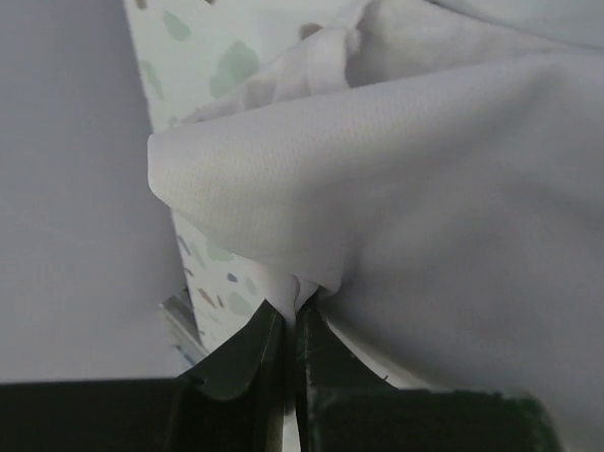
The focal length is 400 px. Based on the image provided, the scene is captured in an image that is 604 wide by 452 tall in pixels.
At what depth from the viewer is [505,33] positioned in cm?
7.3

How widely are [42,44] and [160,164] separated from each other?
0.498ft

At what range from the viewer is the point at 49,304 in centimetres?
29.0

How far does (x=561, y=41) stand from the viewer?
0.069 metres

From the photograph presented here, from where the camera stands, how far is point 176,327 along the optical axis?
1.366 ft

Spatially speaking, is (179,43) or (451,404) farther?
(179,43)

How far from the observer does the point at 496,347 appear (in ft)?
0.349

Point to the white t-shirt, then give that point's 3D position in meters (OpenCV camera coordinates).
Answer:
(440, 191), at (0.033, -0.008, 0.092)

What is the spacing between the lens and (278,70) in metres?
0.116

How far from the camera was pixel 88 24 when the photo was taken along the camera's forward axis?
204 millimetres

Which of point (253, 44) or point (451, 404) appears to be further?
point (253, 44)

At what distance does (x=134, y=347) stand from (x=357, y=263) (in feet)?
1.168

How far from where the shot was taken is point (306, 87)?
105mm

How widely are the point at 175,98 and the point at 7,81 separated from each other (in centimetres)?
8.3

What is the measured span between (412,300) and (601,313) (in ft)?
0.151

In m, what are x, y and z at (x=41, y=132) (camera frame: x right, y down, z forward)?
(-0.141, -0.051, 0.218)

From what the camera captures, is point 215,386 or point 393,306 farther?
point 393,306

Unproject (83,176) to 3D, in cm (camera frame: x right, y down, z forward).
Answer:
(-13.6, -3.1, 25.1)
